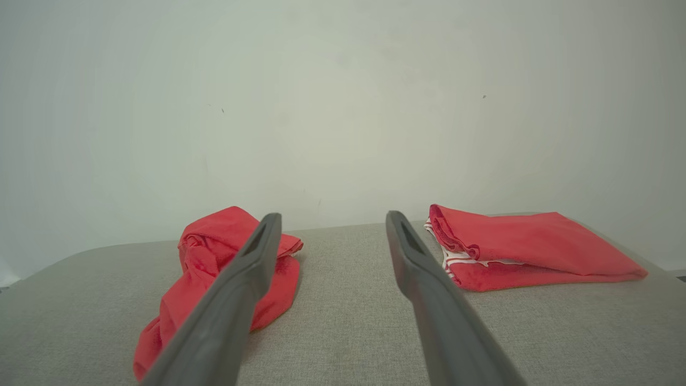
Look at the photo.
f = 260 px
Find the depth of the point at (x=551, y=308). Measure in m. 0.256
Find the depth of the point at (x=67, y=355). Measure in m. 0.271
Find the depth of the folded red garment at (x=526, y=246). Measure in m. 0.298
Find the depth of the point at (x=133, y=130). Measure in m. 0.631
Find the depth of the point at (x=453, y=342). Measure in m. 0.061
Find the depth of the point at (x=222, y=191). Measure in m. 0.665
